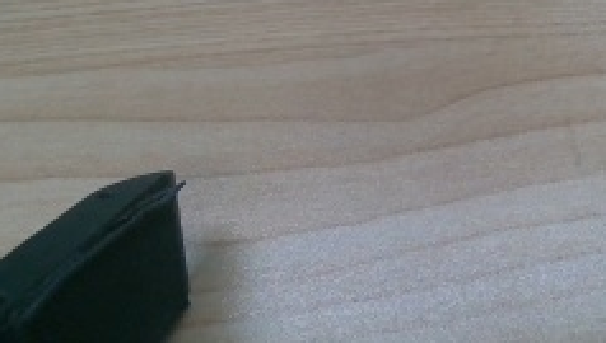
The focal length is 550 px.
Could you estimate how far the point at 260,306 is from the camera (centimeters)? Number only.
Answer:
11
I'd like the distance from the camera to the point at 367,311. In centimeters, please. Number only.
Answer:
10
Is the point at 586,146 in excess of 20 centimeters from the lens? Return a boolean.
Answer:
False
